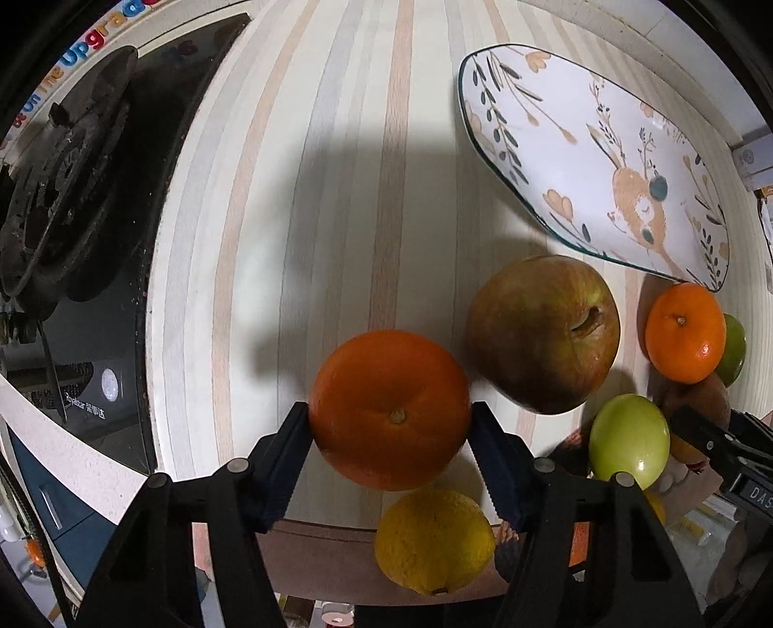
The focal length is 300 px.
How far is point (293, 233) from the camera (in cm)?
13.9
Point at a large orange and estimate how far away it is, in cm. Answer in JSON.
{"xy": [392, 387], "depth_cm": 9.3}
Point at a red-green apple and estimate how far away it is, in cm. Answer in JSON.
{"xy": [544, 334], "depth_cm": 8.8}
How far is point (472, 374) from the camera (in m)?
0.14
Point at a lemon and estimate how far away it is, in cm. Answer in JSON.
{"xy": [435, 541], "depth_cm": 9.7}
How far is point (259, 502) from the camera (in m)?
0.06
